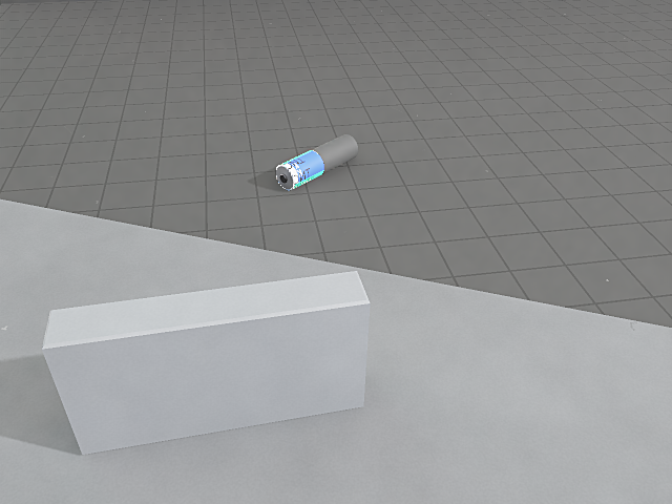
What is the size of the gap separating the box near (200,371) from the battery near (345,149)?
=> ~12.7 centimeters
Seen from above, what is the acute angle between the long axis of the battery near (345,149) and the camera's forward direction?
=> ~42°
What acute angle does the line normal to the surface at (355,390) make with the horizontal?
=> ~0°
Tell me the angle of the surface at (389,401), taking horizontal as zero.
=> ~0°
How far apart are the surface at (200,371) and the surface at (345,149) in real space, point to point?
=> ~18.7 centimeters
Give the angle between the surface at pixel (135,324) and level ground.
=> ~0°
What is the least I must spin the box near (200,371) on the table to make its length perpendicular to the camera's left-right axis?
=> ~77°
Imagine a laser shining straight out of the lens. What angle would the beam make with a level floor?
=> ~37°
